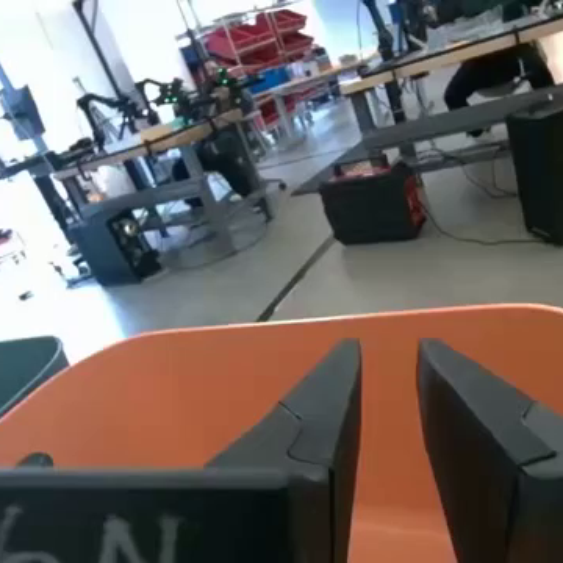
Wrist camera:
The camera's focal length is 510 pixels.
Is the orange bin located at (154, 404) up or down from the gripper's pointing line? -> down
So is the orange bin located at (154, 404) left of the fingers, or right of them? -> left
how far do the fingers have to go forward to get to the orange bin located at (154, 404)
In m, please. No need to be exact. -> 0.15 metres
